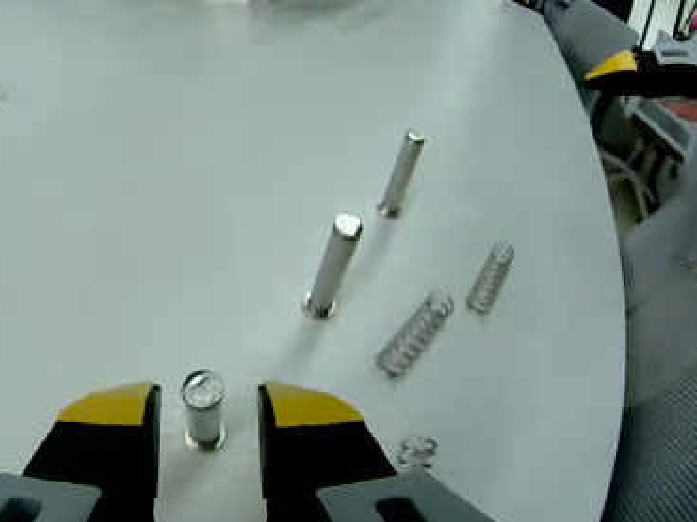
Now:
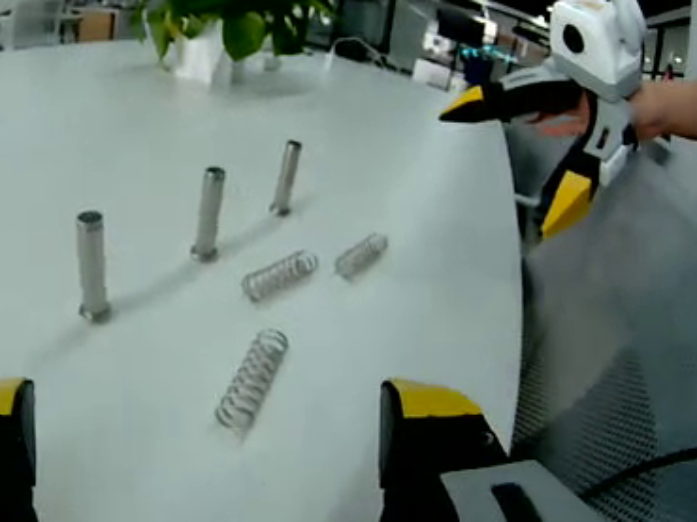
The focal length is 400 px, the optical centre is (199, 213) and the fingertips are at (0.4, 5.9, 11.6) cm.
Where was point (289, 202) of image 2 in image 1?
[400, 201]
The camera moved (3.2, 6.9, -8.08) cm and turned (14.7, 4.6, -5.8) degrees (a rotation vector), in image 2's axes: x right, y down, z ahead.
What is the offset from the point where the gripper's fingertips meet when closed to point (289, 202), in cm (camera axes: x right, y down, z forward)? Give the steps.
In image 1: (400, 201)
Lens distortion: large, but it has little effect on this depth
Without the rotation = (400, 201) rotated by (-14.7, -4.6, 5.8) degrees = (362, 323)
Shift in y = 323 - 202 = 121 px
Pixels from centre = 323 - 213 = 110 px
Depth = (focal length * move down - pixels from centre * move ahead) / shift = (400 * 6.9 - 110 * (-8.08)) / 121 = (2760 - (-888.8)) / 121 = 3648.8 / 121 = 30.2 cm
Right of the camera = (x - centre x) * depth / focal length = (289 - 199) * 30.2 / 400 = 6.8 cm
Down from the camera = (y - centre y) * depth / focal length = (202 - 213) * 30.2 / 400 = -0.8 cm
Offset = (right, down, depth) - fingertips = (6.8, -0.8, 30.2) - (0.4, 5.9, 11.6) = (6.4, -6.7, 18.6) cm
Between the fingers? no
